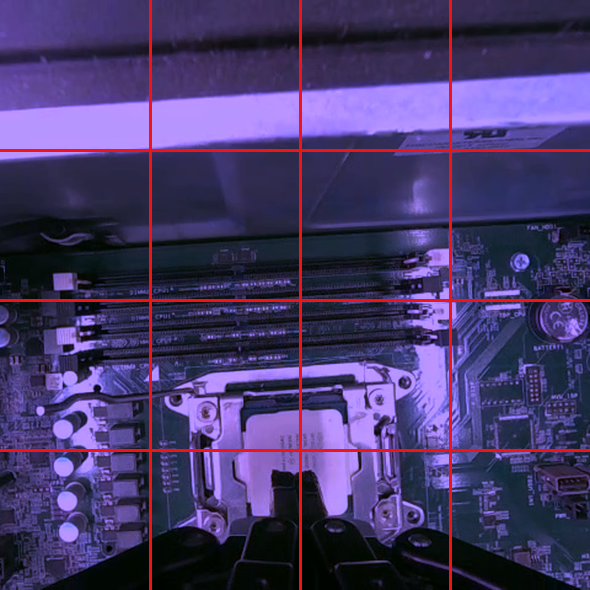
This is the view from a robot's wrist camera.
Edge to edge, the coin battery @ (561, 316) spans 2.5 centimetres.
